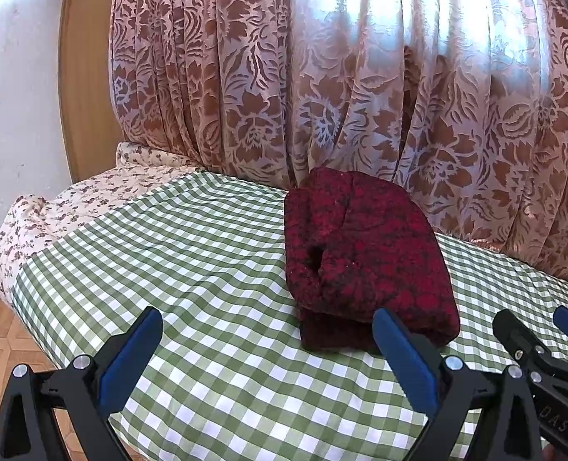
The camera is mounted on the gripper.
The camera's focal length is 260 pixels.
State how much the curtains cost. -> Can't tell from the photo.
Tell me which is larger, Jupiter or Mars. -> Jupiter is larger than Mars.
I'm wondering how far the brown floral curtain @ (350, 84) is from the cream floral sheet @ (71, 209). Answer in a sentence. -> Between the cream floral sheet @ (71, 209) and the brown floral curtain @ (350, 84), the distance is 74.2 cm.
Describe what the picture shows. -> A dark red folded cloth lies on a green-and-white checked cover in front of brown floral curtains, with black gripper arms with blue pads in the foreground.
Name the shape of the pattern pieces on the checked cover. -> Small squares
